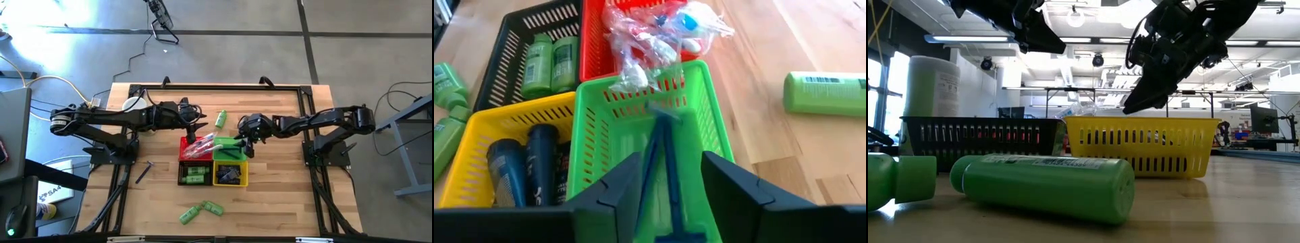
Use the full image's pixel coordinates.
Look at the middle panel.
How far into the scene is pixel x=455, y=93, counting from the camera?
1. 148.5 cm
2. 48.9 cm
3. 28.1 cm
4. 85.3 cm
3. 28.1 cm
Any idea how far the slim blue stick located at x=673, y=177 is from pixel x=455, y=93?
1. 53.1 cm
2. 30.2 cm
2. 30.2 cm
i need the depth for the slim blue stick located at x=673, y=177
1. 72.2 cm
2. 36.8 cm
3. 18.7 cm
3. 18.7 cm
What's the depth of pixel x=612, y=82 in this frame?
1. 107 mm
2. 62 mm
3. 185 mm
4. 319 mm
3. 185 mm
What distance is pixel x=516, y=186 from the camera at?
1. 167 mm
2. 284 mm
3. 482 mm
1. 167 mm
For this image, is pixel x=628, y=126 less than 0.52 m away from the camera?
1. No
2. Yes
2. Yes
